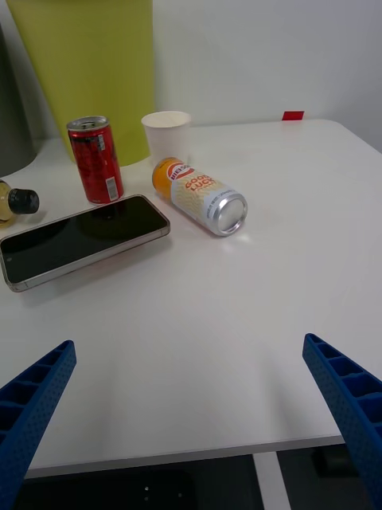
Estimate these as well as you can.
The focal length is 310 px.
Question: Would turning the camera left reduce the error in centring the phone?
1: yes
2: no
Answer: 1: yes

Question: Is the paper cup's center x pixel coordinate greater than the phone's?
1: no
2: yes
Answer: 2: yes

